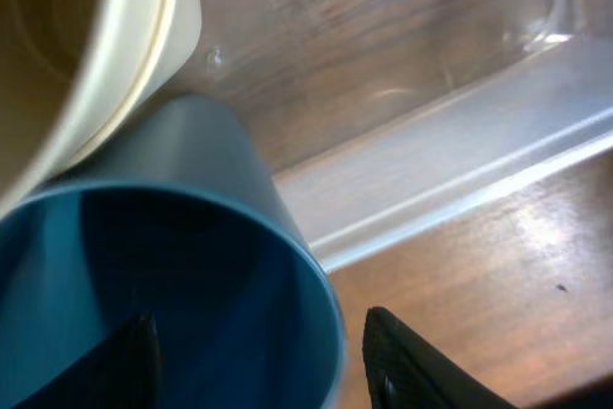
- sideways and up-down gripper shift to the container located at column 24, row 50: Left 9.2 cm, then up 5.2 cm
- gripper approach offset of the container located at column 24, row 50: 8.9 cm
